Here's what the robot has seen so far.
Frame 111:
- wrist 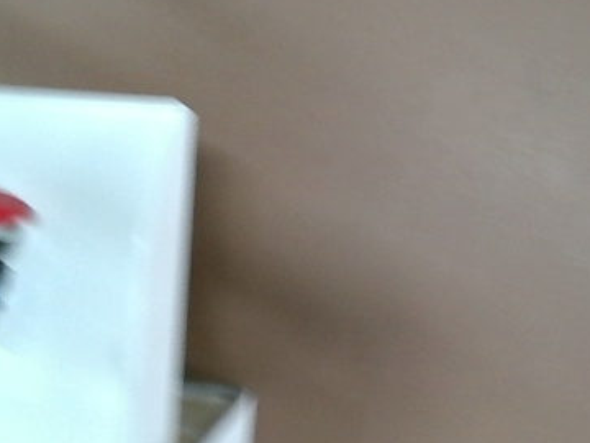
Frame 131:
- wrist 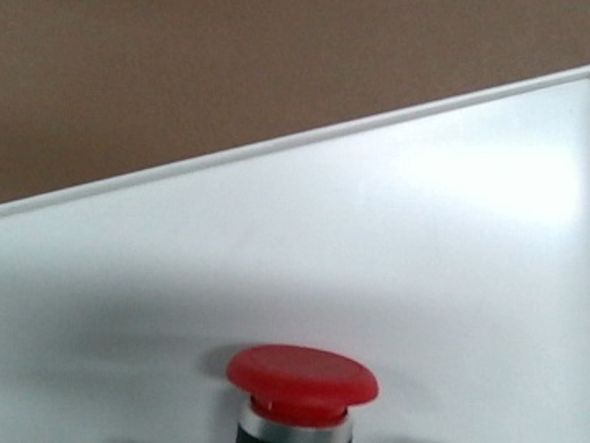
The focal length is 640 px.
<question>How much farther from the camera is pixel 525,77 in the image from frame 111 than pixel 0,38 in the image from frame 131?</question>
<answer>11.4cm</answer>
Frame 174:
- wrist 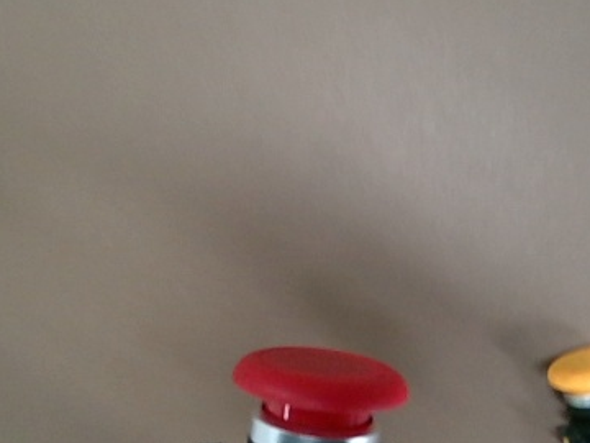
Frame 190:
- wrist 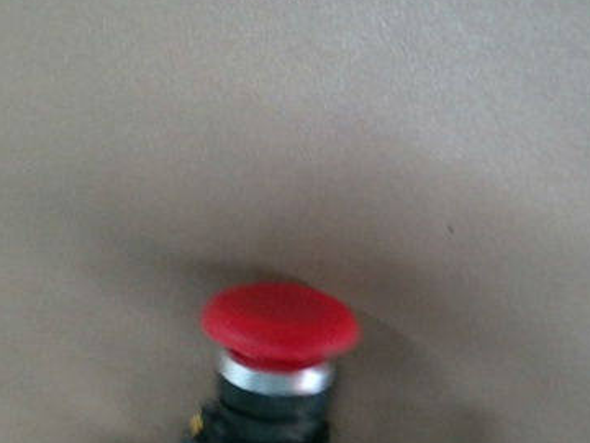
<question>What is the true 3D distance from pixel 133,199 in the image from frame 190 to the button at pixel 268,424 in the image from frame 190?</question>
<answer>7.1cm</answer>
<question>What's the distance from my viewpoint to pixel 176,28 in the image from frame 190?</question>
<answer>17.1cm</answer>
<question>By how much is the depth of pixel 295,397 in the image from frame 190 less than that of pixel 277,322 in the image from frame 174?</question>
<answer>19.6cm</answer>
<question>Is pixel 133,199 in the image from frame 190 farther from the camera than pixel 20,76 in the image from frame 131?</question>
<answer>no</answer>
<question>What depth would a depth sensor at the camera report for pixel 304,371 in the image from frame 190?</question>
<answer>15.7cm</answer>
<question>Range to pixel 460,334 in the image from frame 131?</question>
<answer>17.4cm</answer>
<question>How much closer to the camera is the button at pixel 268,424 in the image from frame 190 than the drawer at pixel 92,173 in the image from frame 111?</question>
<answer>20.5cm</answer>
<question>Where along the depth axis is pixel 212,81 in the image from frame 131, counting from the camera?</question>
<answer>33.3cm</answer>
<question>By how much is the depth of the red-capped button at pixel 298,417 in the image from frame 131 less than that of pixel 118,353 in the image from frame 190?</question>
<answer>2.6cm</answer>
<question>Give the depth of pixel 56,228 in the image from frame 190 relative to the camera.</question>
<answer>18.4cm</answer>
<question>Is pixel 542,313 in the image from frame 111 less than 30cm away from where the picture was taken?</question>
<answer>no</answer>
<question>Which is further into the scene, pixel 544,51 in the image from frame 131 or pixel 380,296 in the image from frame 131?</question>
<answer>pixel 544,51 in the image from frame 131</answer>
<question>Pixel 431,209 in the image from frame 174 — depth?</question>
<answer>33.6cm</answer>
